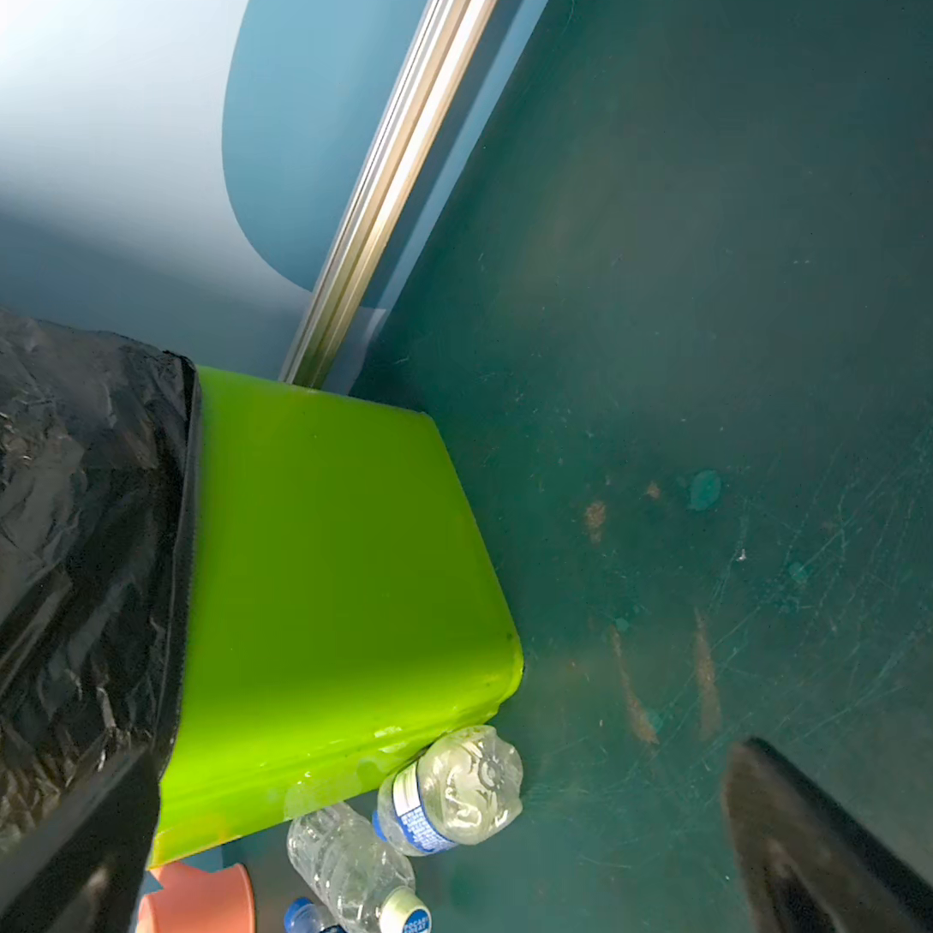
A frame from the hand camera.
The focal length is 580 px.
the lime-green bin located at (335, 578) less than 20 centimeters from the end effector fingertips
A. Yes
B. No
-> B. No
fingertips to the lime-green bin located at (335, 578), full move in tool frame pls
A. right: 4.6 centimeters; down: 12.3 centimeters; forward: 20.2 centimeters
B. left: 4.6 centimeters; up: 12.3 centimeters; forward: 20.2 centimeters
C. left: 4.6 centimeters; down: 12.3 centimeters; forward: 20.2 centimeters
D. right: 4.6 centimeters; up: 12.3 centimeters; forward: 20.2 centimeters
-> C. left: 4.6 centimeters; down: 12.3 centimeters; forward: 20.2 centimeters
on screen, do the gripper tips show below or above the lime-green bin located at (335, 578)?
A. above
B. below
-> B. below
